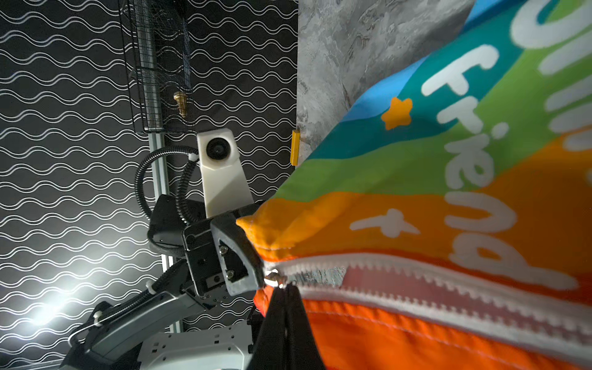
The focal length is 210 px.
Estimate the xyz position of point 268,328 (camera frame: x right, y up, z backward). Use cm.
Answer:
(-0.6, -4.6, -6.8)

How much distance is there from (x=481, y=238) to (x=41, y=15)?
86.5 cm

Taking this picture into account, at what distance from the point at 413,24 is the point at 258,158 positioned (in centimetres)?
51.4

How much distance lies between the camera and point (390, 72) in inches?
8.69

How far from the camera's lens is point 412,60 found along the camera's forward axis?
7.57 inches

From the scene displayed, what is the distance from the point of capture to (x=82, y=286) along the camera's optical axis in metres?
0.60

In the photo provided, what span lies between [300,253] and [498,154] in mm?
111

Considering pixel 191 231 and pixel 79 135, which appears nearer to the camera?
pixel 191 231

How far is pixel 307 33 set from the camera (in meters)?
0.47

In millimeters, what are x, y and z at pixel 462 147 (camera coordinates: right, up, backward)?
(99, 17, -116)

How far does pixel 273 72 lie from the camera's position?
2.038 ft

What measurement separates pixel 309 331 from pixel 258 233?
0.221ft

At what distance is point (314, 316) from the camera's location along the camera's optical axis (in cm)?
11.1

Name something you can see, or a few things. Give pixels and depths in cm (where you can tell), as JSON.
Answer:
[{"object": "metal slider", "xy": [274, 277], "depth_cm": 11.8}, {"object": "zip", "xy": [416, 272]}]

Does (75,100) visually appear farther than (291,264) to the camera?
Yes

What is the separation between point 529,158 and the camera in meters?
0.09

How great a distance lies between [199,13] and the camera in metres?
0.56

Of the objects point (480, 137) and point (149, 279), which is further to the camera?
point (149, 279)
